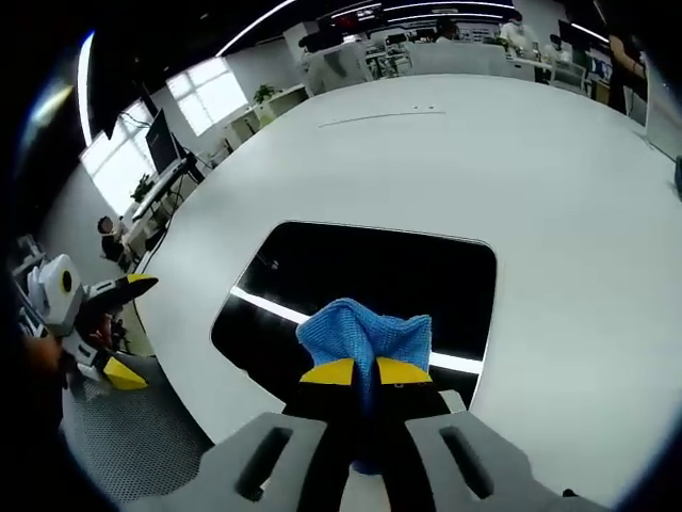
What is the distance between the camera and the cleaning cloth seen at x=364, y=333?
11.3 centimetres
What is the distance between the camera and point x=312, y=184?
30.2 centimetres
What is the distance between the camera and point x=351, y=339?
11.3 centimetres
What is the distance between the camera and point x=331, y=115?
53.1 centimetres
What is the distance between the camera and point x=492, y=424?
8.6 centimetres
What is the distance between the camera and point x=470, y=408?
9.6 centimetres
